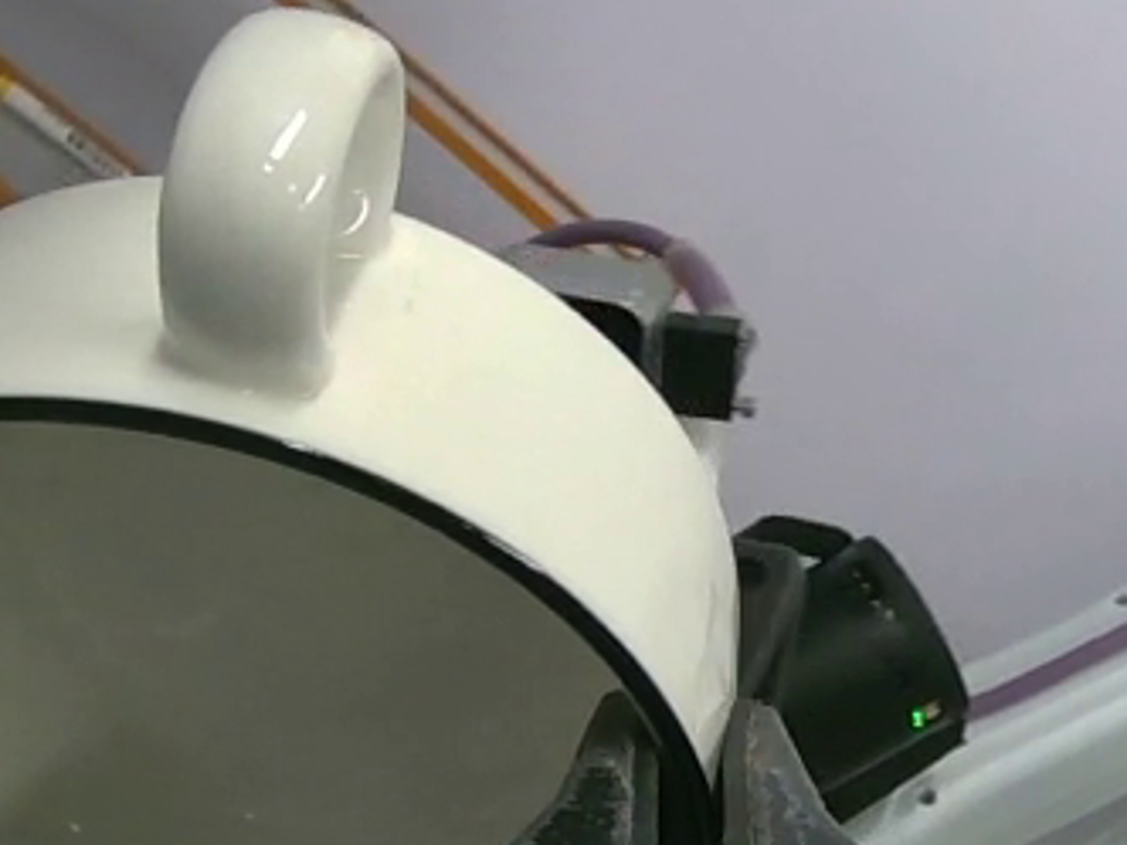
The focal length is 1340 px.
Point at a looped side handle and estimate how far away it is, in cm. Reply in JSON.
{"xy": [283, 167], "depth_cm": 10.0}
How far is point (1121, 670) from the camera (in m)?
0.424
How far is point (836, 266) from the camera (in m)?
0.748
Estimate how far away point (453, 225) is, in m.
0.738
